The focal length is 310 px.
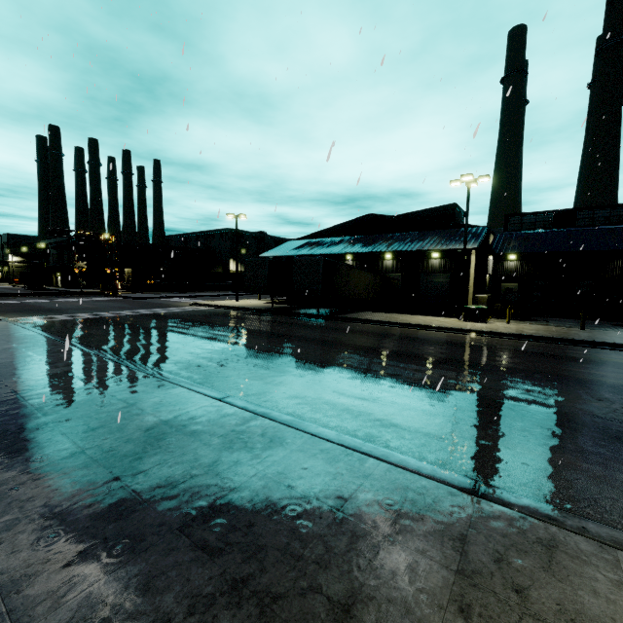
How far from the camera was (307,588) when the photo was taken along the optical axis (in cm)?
269

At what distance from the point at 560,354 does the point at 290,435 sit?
13.3 metres

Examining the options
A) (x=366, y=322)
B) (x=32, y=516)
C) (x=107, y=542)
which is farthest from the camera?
(x=366, y=322)

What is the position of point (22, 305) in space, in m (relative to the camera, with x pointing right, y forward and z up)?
(-27.83, 30.03, 0.61)

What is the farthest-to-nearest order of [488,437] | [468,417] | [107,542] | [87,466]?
[468,417] > [488,437] > [87,466] > [107,542]

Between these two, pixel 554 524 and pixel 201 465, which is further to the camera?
pixel 201 465

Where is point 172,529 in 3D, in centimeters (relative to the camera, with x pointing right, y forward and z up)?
(-147, 329, -230)

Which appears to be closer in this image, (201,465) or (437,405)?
(201,465)

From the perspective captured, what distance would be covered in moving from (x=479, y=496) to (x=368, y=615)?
215 cm

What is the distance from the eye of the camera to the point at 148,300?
130 feet

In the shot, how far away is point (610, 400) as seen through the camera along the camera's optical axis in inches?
314

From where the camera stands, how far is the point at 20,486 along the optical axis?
3.91 meters

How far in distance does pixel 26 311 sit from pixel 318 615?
31.6 metres

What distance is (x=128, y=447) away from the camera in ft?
15.9

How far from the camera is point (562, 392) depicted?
8.48 m

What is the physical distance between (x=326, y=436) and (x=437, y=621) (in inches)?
115

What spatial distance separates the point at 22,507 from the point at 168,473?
152 cm

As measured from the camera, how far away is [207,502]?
369 cm

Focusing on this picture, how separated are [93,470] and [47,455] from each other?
1.00 metres

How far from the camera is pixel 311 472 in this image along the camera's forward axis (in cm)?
430

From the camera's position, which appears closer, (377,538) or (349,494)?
(377,538)

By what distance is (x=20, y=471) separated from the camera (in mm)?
4203

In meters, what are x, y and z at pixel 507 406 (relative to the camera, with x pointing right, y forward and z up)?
(4.70, 7.46, -2.27)
